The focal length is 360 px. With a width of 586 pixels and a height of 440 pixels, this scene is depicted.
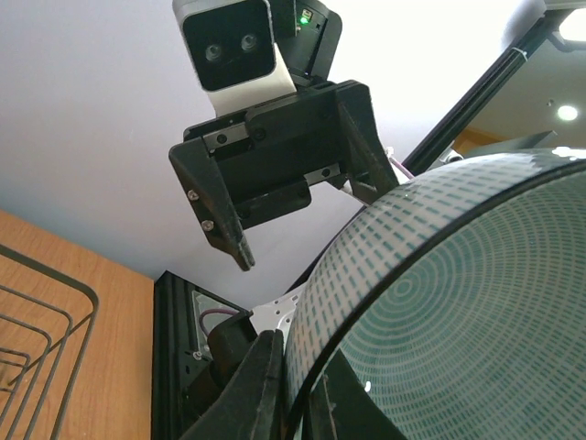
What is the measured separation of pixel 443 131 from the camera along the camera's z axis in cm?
79.2

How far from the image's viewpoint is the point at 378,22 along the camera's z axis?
2.132 feet

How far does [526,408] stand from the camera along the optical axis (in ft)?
0.39

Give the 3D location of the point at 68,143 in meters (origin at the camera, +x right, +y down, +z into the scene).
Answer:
(-0.366, -0.128, 0.585)

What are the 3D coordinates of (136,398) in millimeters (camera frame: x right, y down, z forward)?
(-198, 228, 458)

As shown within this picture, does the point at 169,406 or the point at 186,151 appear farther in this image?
the point at 169,406

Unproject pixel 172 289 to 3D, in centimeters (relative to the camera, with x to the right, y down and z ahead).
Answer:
(-22.7, 13.2, 69.2)

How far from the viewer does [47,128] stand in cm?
56.7

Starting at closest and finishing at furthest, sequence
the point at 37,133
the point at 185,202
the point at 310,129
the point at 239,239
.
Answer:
the point at 239,239, the point at 310,129, the point at 37,133, the point at 185,202

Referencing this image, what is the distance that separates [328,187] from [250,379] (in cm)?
72.6

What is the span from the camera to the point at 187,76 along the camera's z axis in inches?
23.47

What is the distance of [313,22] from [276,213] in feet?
0.47

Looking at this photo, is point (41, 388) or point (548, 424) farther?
point (41, 388)

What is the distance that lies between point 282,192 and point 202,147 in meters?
0.06

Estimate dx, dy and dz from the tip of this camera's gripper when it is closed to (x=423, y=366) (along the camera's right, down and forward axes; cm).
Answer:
(4.8, 1.8, 3.5)

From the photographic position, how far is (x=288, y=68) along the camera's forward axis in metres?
0.26

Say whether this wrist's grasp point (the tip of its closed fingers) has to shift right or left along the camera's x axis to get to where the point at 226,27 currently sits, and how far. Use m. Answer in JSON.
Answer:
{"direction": "left", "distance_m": 0.031}

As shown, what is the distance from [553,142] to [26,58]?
884mm

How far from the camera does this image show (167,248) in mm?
723

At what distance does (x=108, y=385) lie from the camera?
1.456 ft

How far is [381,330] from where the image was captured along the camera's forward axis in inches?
5.00

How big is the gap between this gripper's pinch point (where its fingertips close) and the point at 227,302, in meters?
0.76

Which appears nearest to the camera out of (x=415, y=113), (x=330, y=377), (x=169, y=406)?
(x=330, y=377)

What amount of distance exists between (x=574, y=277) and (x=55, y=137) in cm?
67.8

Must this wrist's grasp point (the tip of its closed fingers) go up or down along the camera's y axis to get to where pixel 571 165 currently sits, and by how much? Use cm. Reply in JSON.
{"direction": "up", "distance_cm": 4.4}

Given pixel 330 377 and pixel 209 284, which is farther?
pixel 209 284

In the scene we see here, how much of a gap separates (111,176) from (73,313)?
0.809 feet
